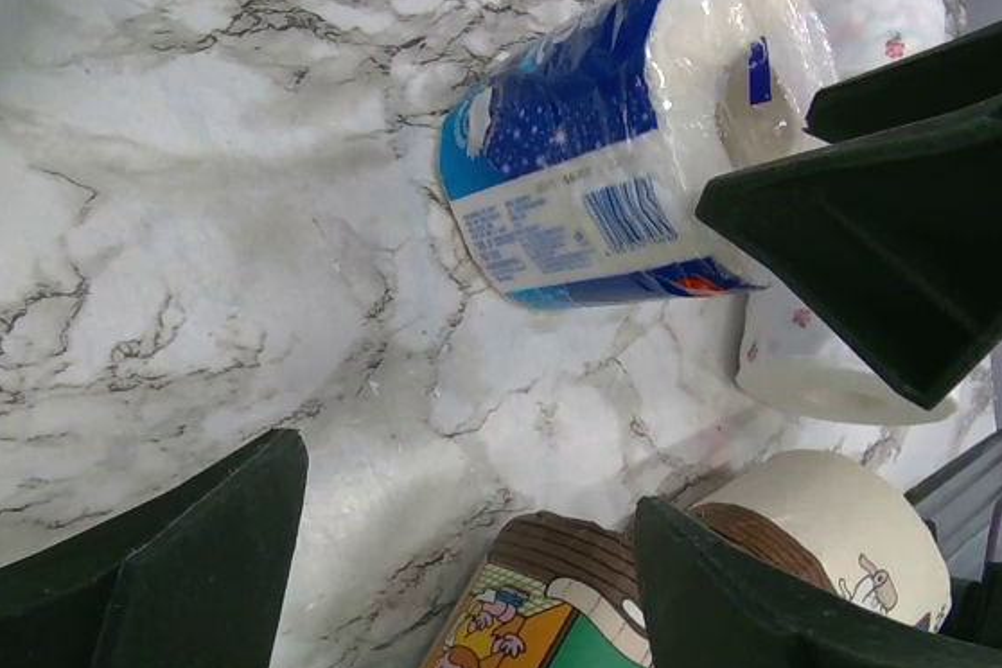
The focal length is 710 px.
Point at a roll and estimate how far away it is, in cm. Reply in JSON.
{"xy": [817, 516], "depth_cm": 30.9}
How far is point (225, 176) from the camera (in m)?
0.232
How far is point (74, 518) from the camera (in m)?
0.208
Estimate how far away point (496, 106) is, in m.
0.244
